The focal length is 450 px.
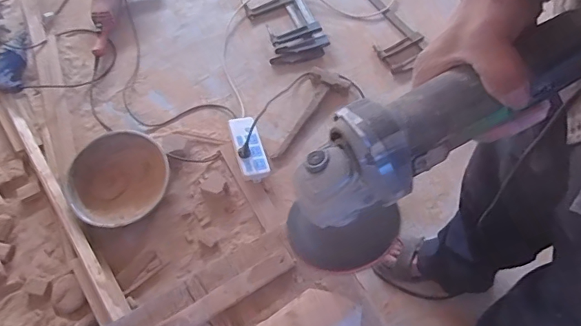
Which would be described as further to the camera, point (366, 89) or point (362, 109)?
point (366, 89)

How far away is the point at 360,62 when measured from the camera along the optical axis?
144.6 centimetres

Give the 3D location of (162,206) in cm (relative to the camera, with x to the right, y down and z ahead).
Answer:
(-35.0, 12.0, 122.6)

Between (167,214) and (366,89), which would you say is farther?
(366,89)

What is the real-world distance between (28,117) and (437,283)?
125.6cm

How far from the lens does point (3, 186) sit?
124.3cm

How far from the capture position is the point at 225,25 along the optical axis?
1.509 meters

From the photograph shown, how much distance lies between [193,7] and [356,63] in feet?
1.974

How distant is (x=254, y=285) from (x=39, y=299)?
90.7 cm

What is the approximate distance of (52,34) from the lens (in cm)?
148.5

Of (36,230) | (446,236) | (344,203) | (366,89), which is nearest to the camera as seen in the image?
(344,203)

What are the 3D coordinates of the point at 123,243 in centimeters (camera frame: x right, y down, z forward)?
(-43.3, 20.8, 115.8)

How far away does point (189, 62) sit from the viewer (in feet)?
4.742

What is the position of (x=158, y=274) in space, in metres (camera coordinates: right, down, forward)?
(-0.334, 0.283, 1.139)

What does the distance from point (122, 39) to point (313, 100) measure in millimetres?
672

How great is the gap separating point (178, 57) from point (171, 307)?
115.2 cm

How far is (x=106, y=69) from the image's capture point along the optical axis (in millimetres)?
1423

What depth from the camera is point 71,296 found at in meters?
1.110

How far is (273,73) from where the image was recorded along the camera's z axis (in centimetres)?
142.0

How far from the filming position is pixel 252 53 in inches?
56.99

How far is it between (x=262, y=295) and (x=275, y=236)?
0.061 metres

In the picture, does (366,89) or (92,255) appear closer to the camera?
(92,255)

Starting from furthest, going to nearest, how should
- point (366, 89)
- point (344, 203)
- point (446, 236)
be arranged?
1. point (366, 89)
2. point (446, 236)
3. point (344, 203)
